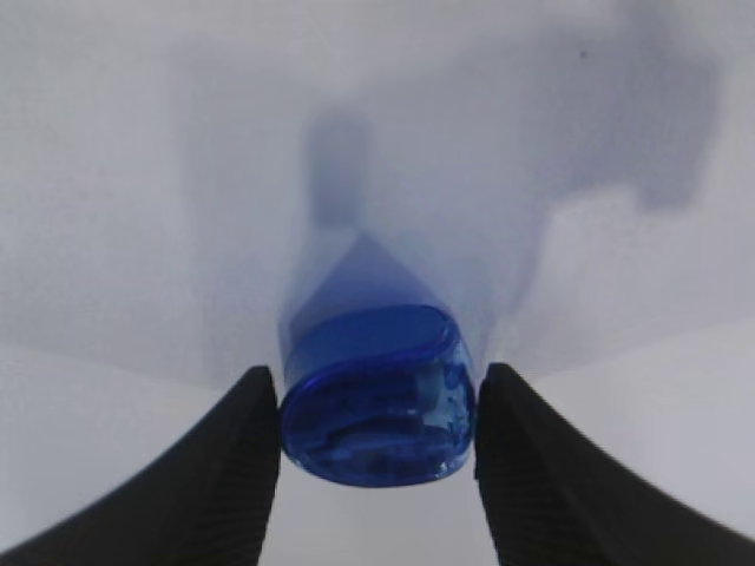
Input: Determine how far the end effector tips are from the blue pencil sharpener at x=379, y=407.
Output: 10 millimeters
